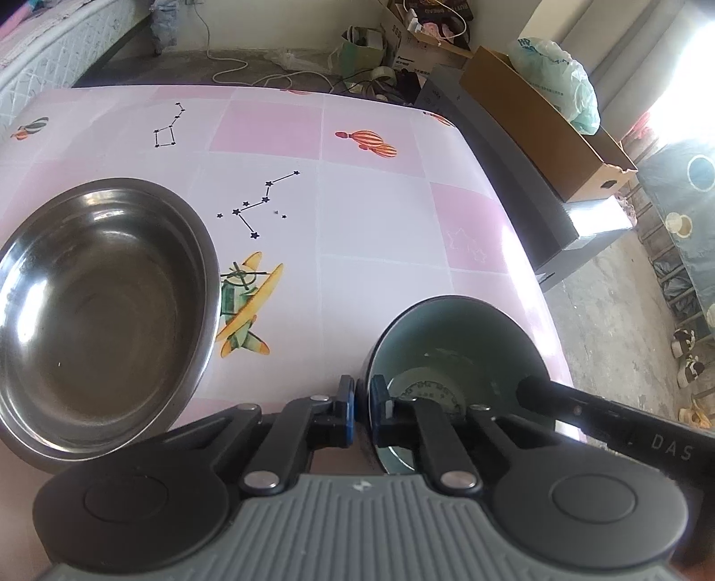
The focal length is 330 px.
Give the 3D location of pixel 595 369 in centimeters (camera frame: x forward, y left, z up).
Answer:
(93.8, -82.0, -22.7)

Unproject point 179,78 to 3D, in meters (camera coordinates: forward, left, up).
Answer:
(0.968, 0.734, 0.919)

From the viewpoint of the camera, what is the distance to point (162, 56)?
101.4cm

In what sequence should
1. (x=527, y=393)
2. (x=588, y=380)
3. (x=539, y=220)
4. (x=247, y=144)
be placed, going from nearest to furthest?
(x=527, y=393) < (x=247, y=144) < (x=539, y=220) < (x=588, y=380)

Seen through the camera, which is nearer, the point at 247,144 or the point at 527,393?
the point at 527,393

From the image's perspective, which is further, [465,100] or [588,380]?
[588,380]

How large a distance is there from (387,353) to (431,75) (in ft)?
2.706

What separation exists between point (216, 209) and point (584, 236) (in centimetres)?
60.2

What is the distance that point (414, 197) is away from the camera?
0.284 metres

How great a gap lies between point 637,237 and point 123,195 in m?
2.371

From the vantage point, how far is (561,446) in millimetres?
64

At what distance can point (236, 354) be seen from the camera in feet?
0.605

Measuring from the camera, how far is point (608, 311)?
1.095m

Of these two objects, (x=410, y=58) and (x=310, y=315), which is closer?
(x=310, y=315)

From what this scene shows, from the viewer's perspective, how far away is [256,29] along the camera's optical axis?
3.505 feet

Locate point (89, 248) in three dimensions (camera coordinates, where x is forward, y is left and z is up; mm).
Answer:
(161, 177, 37)

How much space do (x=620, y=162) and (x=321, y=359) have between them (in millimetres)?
815

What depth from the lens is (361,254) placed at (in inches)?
9.43

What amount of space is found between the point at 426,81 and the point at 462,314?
80.7cm

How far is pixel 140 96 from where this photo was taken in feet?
0.846

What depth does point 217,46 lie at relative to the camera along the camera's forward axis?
1.092 m

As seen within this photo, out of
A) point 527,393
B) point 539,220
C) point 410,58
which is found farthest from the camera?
point 410,58

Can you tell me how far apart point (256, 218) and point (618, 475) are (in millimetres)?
244
